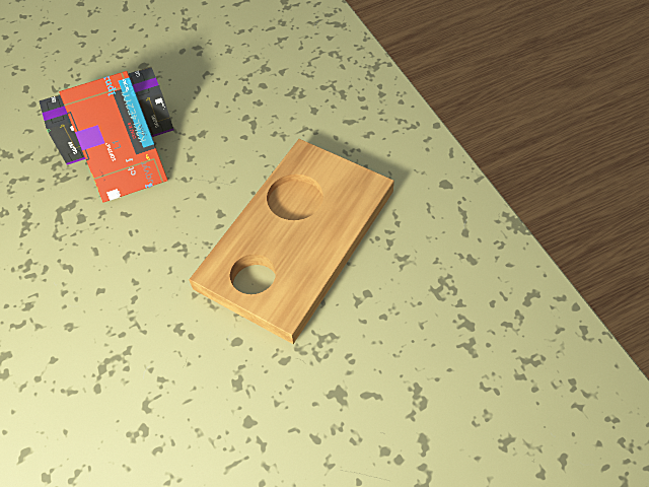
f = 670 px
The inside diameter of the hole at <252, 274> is 0.033 metres.
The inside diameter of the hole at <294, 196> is 0.044 metres.
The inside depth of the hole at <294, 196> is 0.009 metres.
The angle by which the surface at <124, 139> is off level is 41°.
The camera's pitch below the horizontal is 58°.
